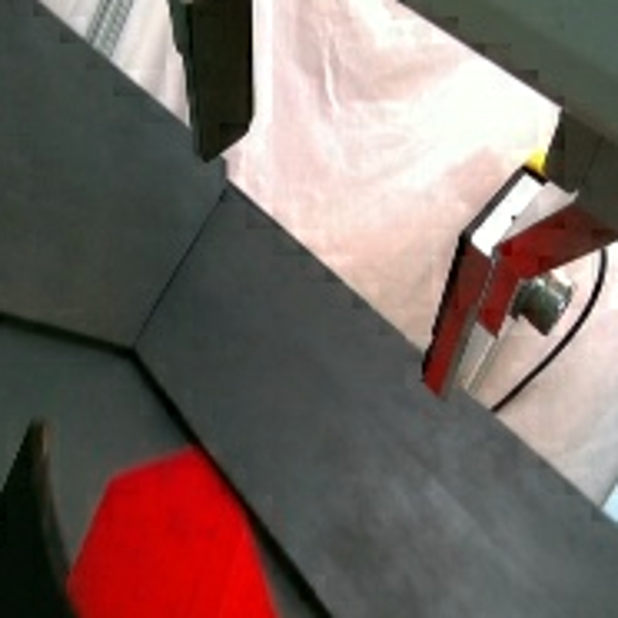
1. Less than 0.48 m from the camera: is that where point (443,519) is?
Yes.
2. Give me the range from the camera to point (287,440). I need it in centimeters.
Estimated at 41 cm.
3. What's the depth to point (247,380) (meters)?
0.45 m.
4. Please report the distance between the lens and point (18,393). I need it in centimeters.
About 32 cm.
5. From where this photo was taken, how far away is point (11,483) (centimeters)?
Close to 16 cm.
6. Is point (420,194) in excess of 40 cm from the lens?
Yes.
